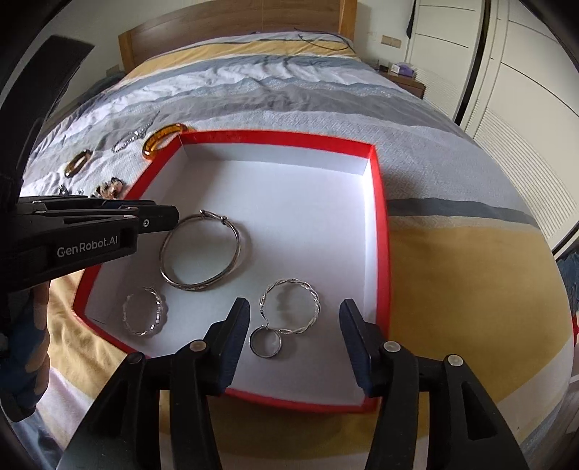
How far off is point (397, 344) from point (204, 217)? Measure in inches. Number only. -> 6.6
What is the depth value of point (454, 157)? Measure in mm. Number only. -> 240
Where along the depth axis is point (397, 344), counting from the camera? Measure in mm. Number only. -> 69
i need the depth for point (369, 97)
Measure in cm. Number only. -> 35.8
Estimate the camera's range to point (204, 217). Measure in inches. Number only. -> 6.9
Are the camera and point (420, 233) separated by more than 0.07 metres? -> yes
